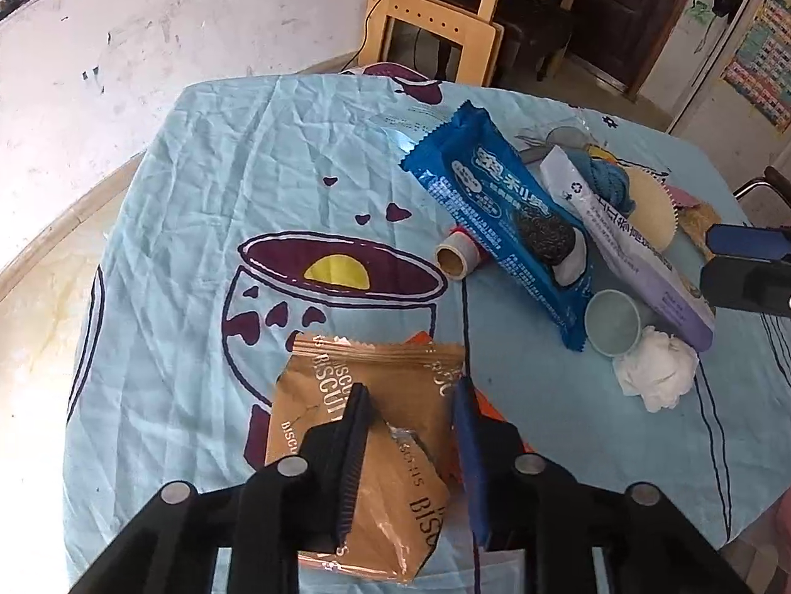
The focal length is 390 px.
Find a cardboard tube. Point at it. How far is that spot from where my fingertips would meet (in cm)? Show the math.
Where the fingertips would meet: pixel (408, 399), depth ≈ 13.1 cm
Cardboard tube: pixel (458, 257), depth ≈ 19.5 cm
Forward = object depth - fingertip depth = 19.5 - 13.1 = 6.4 cm
Right of the fingertips ≈ 2.5 cm
Down from the fingertips ≈ -5.6 cm
Distance = √(forward² + right² + down²) = √(6.4² + 2.5² + (-5.6)²) = 8.9 cm
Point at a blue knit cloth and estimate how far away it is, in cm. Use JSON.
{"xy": [608, 180], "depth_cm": 18.1}
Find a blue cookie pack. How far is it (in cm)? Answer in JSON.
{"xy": [464, 163], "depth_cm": 16.8}
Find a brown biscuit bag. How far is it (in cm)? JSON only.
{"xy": [402, 501], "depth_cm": 10.4}
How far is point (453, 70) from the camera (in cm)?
159.5
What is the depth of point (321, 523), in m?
0.065
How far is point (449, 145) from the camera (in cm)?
16.3
